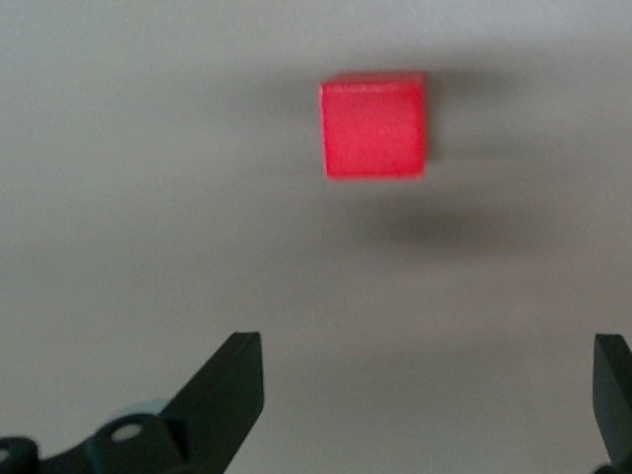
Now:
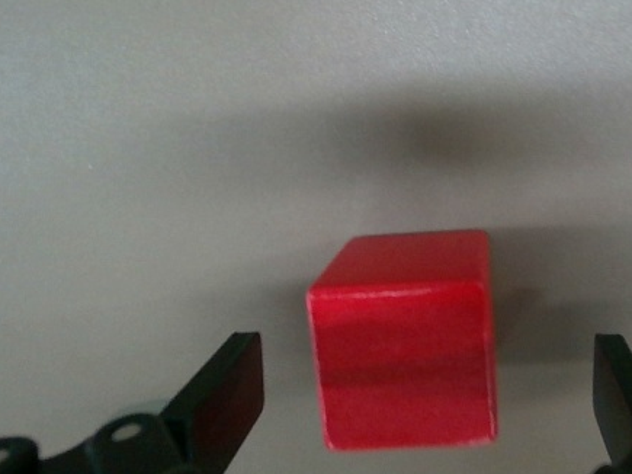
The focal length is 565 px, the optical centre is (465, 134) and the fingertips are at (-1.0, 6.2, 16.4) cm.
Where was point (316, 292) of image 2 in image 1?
[323, 86]
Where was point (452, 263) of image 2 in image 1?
[404, 79]
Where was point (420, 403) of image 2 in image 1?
[382, 150]
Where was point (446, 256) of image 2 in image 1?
[401, 77]
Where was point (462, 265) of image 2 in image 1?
[410, 80]
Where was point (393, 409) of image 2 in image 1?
[365, 152]
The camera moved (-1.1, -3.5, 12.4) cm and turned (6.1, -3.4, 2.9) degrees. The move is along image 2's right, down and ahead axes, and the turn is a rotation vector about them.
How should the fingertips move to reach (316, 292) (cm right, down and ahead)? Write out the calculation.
Same point in image 1: (323, 86)
Lens distortion: small
Corrected for the turn = (323, 86) rotated by (-6.1, 3.4, -2.9) degrees = (358, 153)
Parallax in y = 153 - 292 = -139 px
Pixels from centre = 153 - 134 = 19 px
Depth = (focal length × move down - pixels from centre × move ahead) / parallax = (565 × (-3.5) - 19 × 12.4) / (-139) = (-1977.5 - 235.6) / (-139) = -2213.1 / (-139) = 15.9 cm
Right of the camera = (x - centre x) × depth / focal length = (316 - 465) × 15.9 / 565 = -4.2 cm
Down from the camera = (y - centre y) × depth / focal length = (292 - 134) × 15.9 / 565 = 4.4 cm
Offset = (right, down, depth) - fingertips = (-4.2, 4.4, 15.9) - (-1.0, 6.2, 16.4) = (-3.2, -1.8, -0.5) cm
Between the fingers? no
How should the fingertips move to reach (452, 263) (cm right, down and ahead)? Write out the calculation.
Same point in image 1: (404, 79)
Lens distortion: small
Corrected for the turn = (404, 79) rotated by (-6.1, 3.4, -2.9) degrees = (437, 142)
Parallax in y = 142 - 263 = -121 px
Pixels from centre = 142 - 134 = 8 px
Depth = (focal length × move down - pixels from centre × move ahead) / parallax = (565 × (-3.5) - 8 × 12.4) / (-121) = (-1977.5 - 99.2) / (-121) = -2076.7 / (-121) = 17.2 cm
Right of the camera = (x - centre x) × depth / focal length = (452 - 465) × 17.2 / 565 = -0.4 cm
Down from the camera = (y - centre y) × depth / focal length = (263 - 134) × 17.2 / 565 = 3.9 cm
Offset = (right, down, depth) - fingertips = (-0.4, 3.9, 17.2) - (-1.0, 6.2, 16.4) = (0.6, -2.3, 0.8) cm
Between the fingers? no
